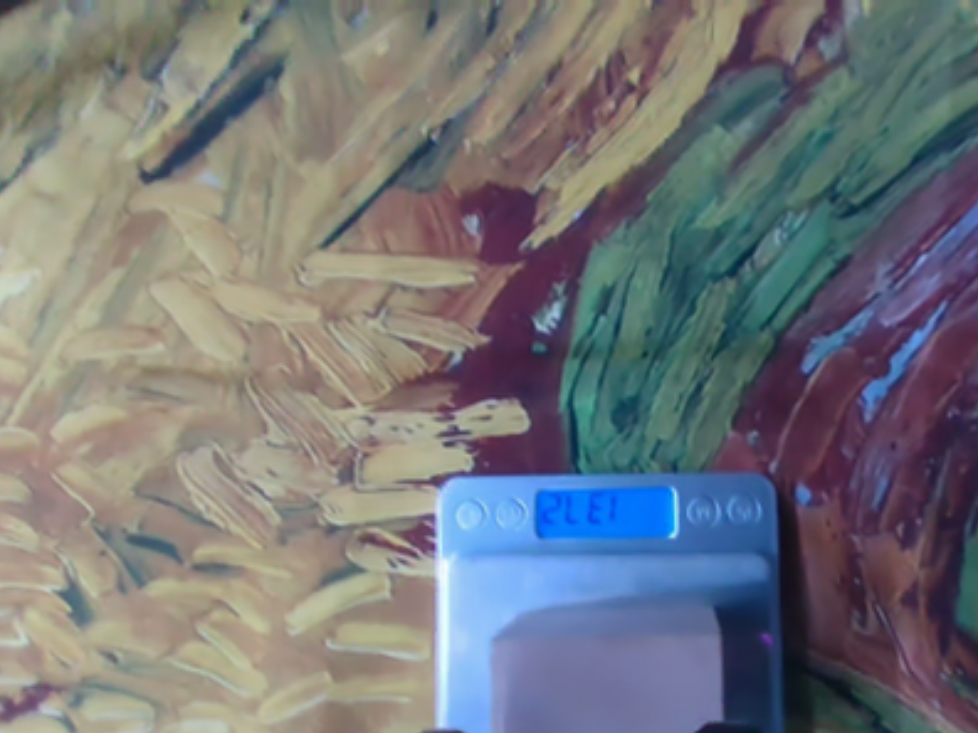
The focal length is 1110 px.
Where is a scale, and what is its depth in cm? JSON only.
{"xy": [608, 603], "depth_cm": 32.3}
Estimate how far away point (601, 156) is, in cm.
35.5
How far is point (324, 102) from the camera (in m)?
0.362
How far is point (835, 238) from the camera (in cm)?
34.8
